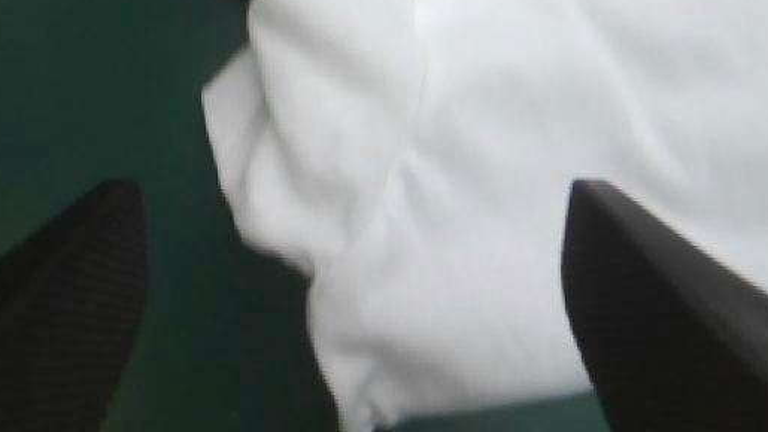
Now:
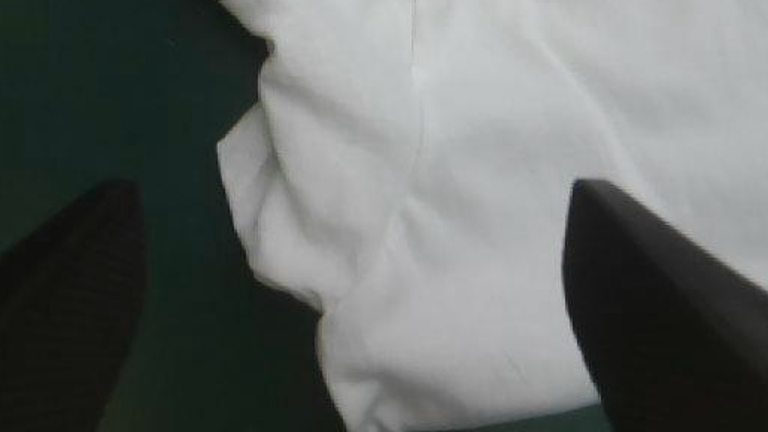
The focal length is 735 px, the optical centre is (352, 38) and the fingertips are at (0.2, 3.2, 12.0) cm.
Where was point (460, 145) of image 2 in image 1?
[464, 95]
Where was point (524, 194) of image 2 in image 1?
[531, 152]
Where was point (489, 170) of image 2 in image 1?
[495, 125]
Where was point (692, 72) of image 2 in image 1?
[714, 22]
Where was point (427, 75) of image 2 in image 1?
[430, 17]
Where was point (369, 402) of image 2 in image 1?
[363, 378]
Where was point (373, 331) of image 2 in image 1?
[368, 299]
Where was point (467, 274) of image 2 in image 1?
[470, 240]
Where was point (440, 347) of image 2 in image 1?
[440, 319]
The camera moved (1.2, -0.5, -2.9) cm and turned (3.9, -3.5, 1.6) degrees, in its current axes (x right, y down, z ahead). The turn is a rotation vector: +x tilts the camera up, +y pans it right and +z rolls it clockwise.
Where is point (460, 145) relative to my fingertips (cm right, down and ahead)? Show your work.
Same point in image 1: (464, 95)
Lens distortion: small
With the camera's turn undone = (464, 95) rotated by (-3.9, 3.5, -1.6) degrees = (514, 143)
Disparity in x = 514 - 460 = 54 px
Pixels from centre = 514 - 352 = 162 px
Depth = (focal length * move right - pixels from centre * move ahead) / disparity = (735 * 1.2 - 162 * (-2.9)) / 54 = (882 - (-469.8)) / 54 = 1351.8 / 54 = 25.0 cm
Right of the camera = (x - centre x) * depth / focal length = (460 - 352) * 25.0 / 735 = 3.7 cm
Down from the camera = (y - centre y) * depth / focal length = (145 - 38) * 25.0 / 735 = 3.6 cm
Offset = (right, down, depth) - fingertips = (3.7, 3.6, 25.0) - (0.2, 3.2, 12.0) = (3.5, 0.4, 13.0) cm
Between the fingers? no
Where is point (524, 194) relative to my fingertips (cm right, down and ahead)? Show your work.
Same point in image 1: (531, 152)
Lens distortion: small
With the camera's turn undone = (531, 152) rotated by (-3.9, 3.5, -1.6) degrees = (586, 200)
Disparity in x = 586 - 524 = 62 px
Pixels from centre = 586 - 352 = 234 px
Depth = (focal length * move right - pixels from centre * move ahead) / disparity = (735 * 1.2 - 234 * (-2.9)) / 62 = (882 - (-678.6)) / 62 = 1560.6 / 62 = 25.2 cm
Right of the camera = (x - centre x) * depth / focal length = (524 - 352) * 25.2 / 735 = 5.9 cm
Down from the camera = (y - centre y) * depth / focal length = (194 - 38) * 25.2 / 735 = 5.3 cm
Offset = (right, down, depth) - fingertips = (5.9, 5.3, 25.2) - (0.2, 3.2, 12.0) = (5.7, 2.1, 13.2) cm
Between the fingers? no
